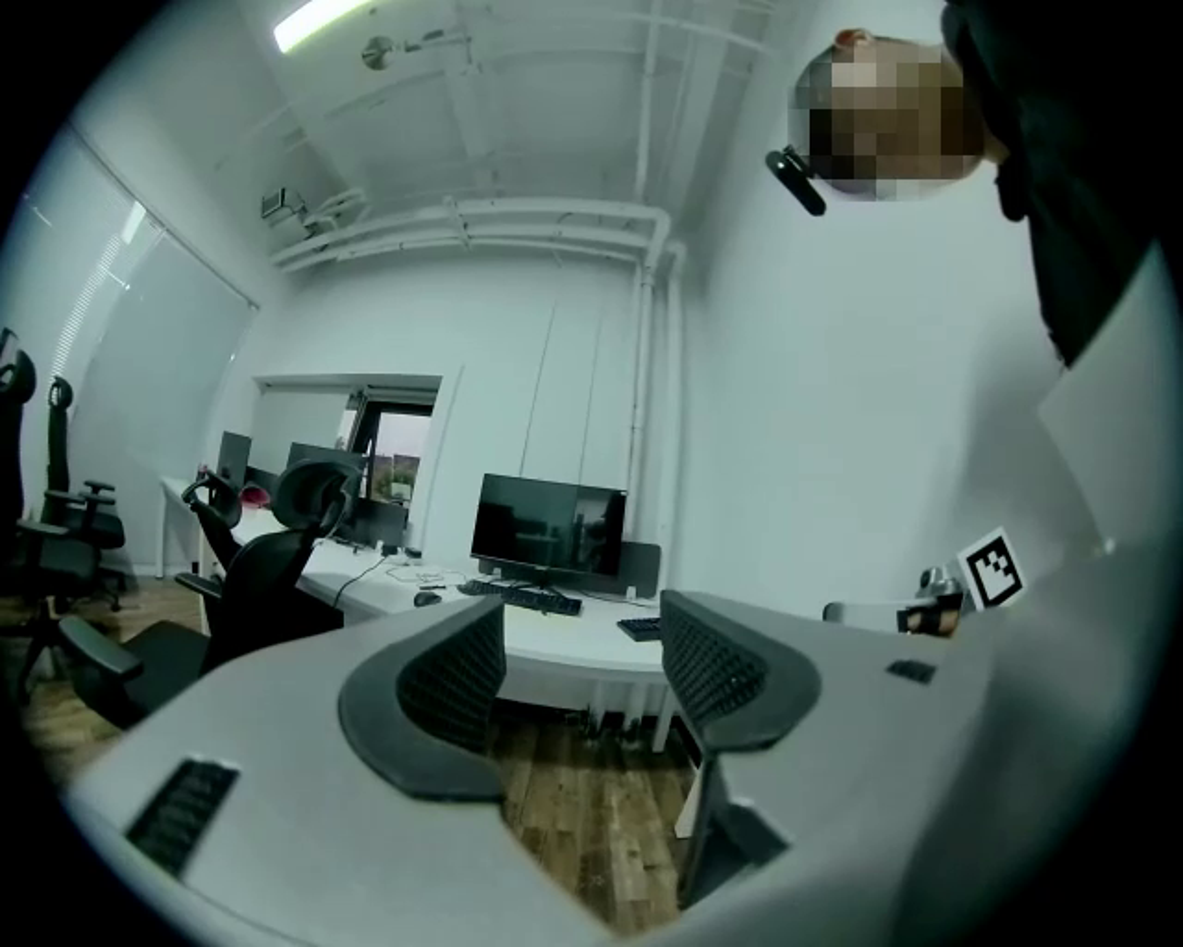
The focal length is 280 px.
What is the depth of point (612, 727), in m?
1.08
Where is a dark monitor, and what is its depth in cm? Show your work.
Position in the image: (564, 528)
Endpoints: (477, 516), (622, 535)
Span in the image = sqrt((622 - 477)^2 + (535 - 516)^2) = 146 px
Physical span: about 61.0 cm
Distance from the camera = focal length * physical span / span in the image = 280 * 61.0 / 146 = 117.0 cm
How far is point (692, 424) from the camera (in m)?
1.46
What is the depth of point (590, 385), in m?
1.50
